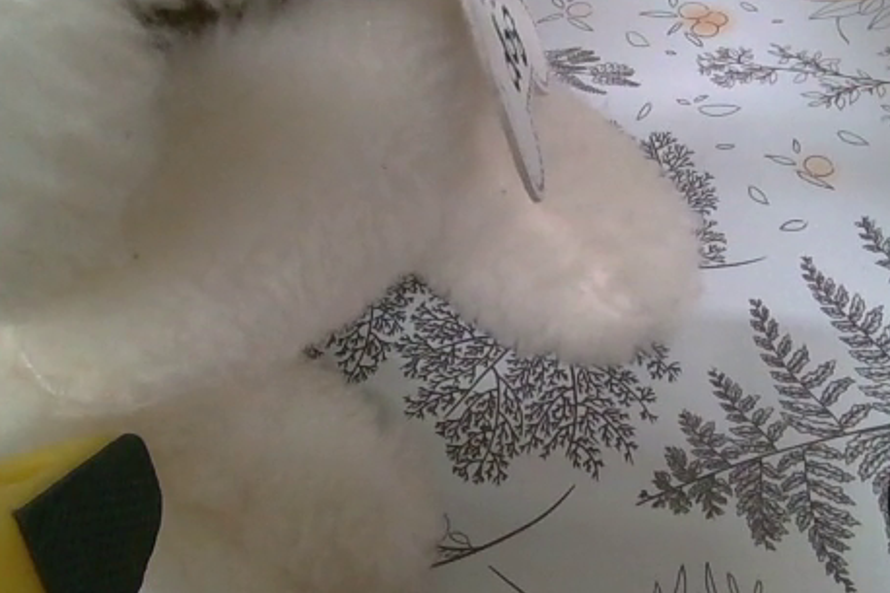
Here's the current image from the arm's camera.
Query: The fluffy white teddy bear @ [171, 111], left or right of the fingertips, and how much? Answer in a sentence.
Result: The left/right displacement of the fluffy white teddy bear @ [171, 111] relative to the tool tip is 35mm to the left.
